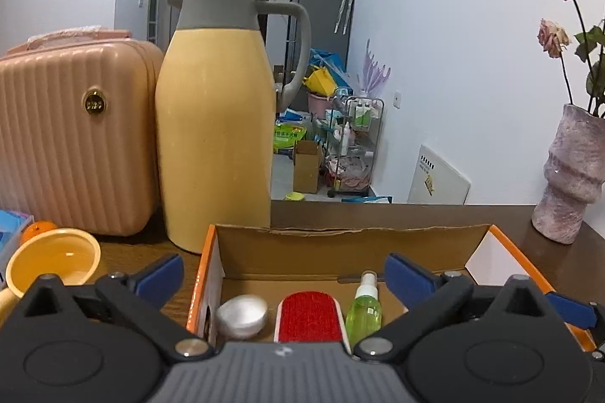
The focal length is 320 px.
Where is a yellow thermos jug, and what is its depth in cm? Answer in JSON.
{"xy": [214, 116], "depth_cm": 30.2}
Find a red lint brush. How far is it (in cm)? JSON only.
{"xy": [310, 316], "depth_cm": 23.7}
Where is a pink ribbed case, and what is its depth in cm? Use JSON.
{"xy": [55, 132], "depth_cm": 28.1}
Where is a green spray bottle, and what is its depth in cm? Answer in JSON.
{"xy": [365, 312], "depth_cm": 25.6}
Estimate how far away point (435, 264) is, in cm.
34.5
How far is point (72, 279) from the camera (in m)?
0.244
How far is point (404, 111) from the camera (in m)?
1.628
